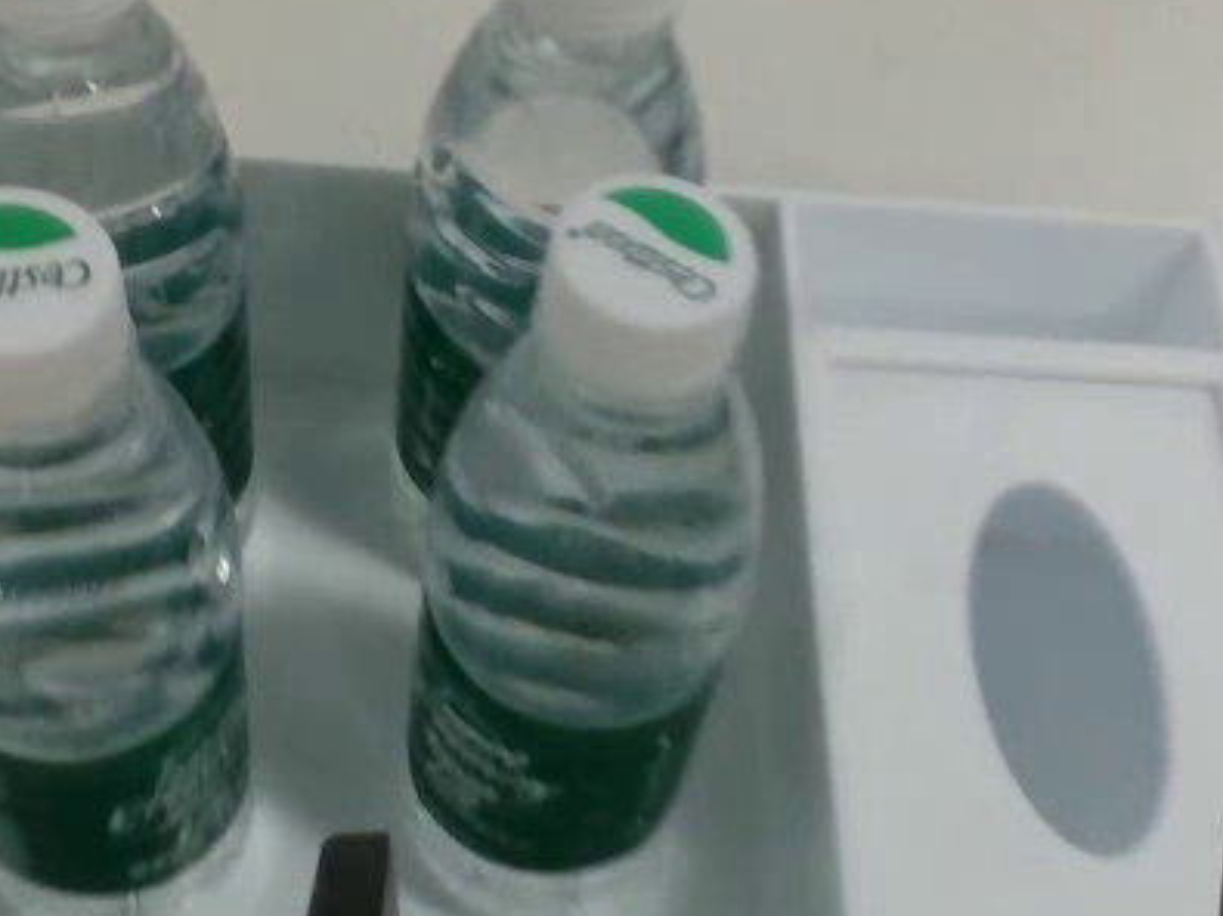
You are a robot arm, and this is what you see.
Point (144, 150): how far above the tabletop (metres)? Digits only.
0.148

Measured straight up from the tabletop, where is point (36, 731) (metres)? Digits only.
0.106

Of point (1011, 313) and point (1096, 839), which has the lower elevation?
point (1011, 313)

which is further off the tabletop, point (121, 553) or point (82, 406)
point (82, 406)

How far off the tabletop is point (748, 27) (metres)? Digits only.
0.000

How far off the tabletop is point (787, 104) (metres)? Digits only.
0.000

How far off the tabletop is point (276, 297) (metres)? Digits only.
0.035

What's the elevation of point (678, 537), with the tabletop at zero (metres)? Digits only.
0.146

